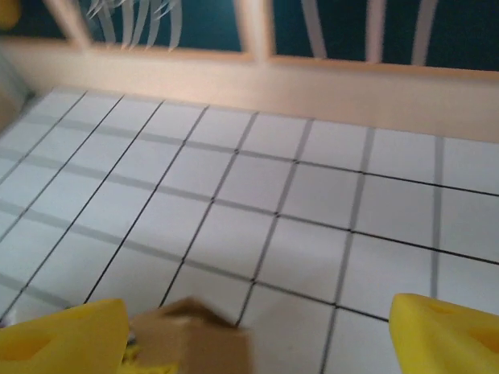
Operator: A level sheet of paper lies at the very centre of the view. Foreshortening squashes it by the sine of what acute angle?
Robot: 52 degrees
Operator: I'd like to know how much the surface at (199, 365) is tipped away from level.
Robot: 49 degrees
